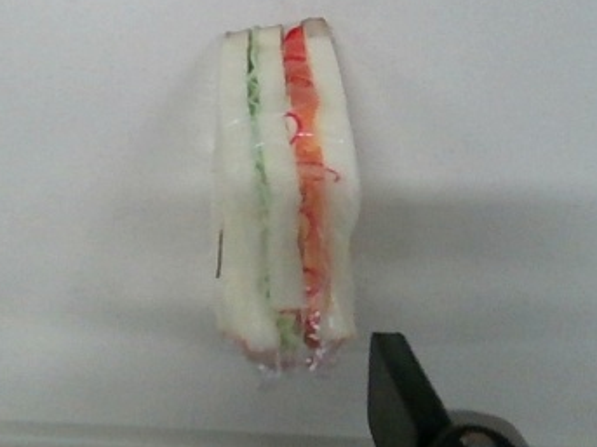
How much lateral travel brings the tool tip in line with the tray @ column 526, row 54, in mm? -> right 146
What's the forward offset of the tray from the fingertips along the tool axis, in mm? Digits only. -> 148
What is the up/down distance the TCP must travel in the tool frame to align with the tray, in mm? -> up 60
